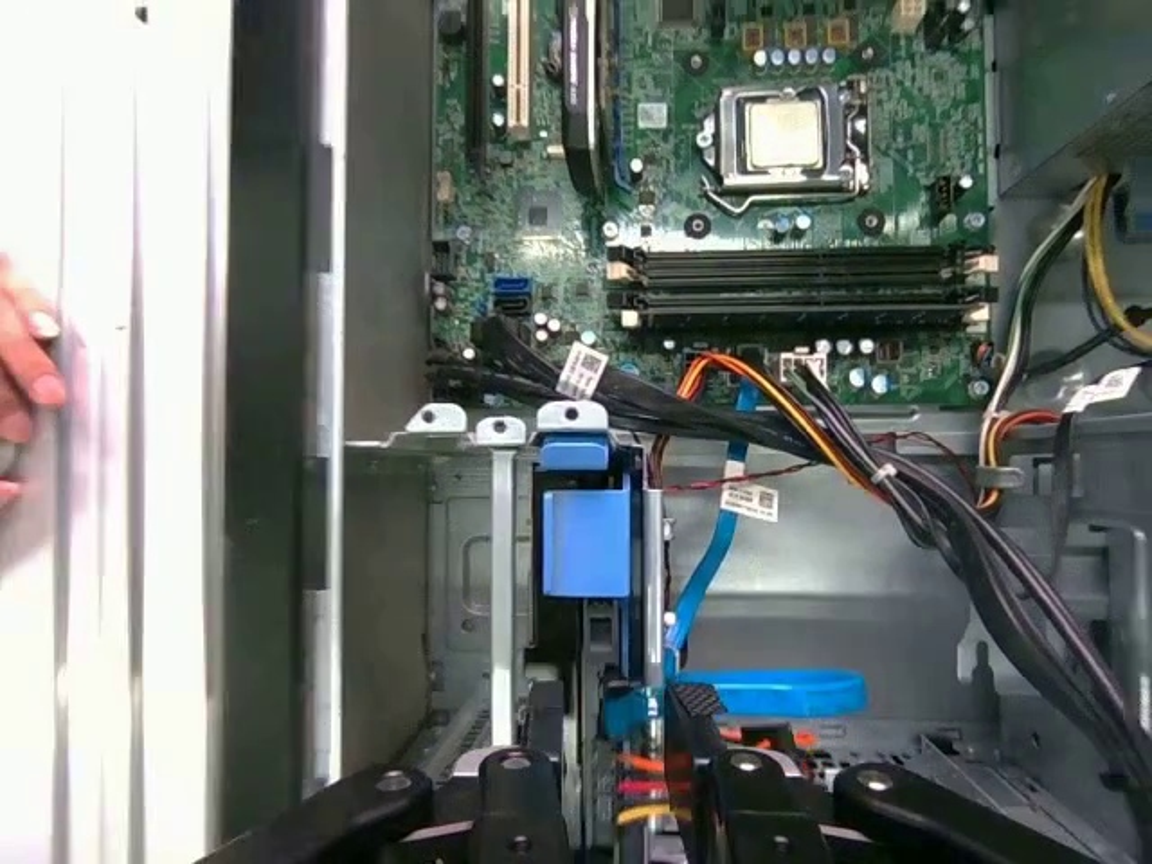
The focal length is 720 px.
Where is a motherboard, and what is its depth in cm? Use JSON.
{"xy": [677, 179], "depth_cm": 32.0}
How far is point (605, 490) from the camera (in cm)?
18.1
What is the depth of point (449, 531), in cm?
33.5
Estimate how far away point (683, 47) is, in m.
0.32
